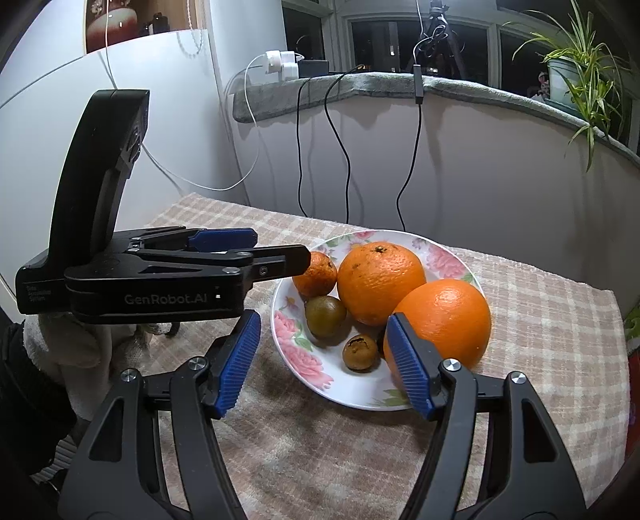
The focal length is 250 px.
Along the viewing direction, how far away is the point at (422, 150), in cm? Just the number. 37.3
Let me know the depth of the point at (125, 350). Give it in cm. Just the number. 10.1
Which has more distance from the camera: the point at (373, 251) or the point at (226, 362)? point at (373, 251)
